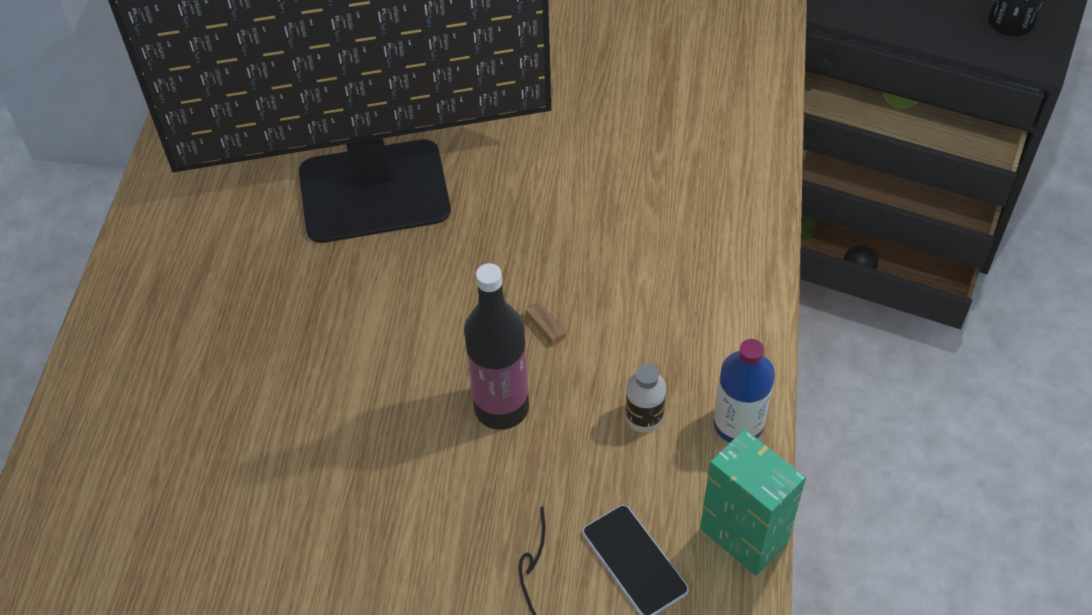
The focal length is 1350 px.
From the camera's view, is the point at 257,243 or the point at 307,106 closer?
the point at 307,106

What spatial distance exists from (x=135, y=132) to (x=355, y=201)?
1.150m

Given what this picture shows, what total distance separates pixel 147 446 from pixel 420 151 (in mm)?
620

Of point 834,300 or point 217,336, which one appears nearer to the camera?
point 217,336

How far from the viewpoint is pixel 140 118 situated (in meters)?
3.021

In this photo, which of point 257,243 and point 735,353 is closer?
point 735,353

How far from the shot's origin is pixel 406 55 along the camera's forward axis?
186.8cm

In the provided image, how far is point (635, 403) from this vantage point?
1.774 m

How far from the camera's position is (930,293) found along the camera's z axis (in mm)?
2497

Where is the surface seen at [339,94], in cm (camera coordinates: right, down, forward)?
(-29.0, -29.9, 190.1)

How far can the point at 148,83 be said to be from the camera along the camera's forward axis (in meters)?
1.816

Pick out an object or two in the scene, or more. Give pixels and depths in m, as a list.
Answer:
- monitor (336, 91): 1.896 m
- box (750, 501): 1.581 m

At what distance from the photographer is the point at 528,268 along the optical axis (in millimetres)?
1993

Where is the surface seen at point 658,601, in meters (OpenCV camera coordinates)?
(0.140, 0.363, 1.676)

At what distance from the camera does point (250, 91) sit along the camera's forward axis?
6.118 ft

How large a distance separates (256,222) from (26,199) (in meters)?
1.130

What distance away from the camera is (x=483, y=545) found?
68.29 inches

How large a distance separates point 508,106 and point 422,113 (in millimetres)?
128
